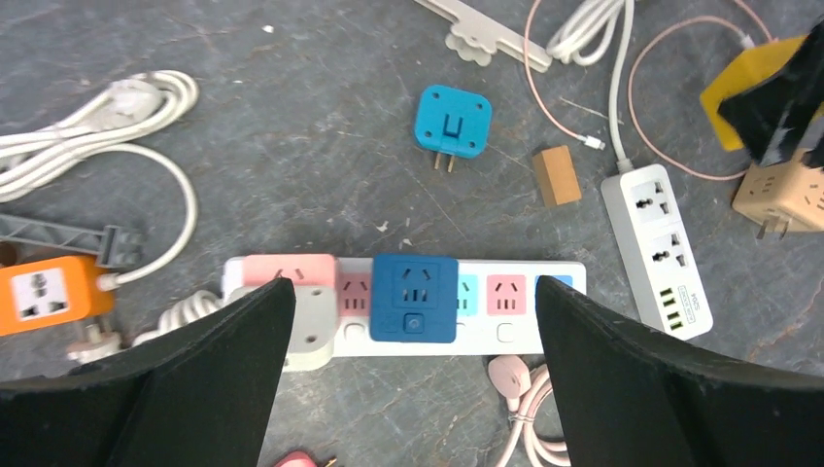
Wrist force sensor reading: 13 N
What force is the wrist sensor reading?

The wrist force sensor is reading 13 N.

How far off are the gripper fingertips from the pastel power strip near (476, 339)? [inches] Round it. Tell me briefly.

Close to 8 in.

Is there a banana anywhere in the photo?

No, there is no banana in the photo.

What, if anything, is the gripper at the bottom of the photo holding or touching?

The gripper's two black fingers are open on either side of the dark blue adapter, and nothing appears to be held between them.

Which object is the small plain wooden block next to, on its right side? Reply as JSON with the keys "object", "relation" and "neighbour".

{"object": "small wooden block", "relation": "next to", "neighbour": "white power strip"}

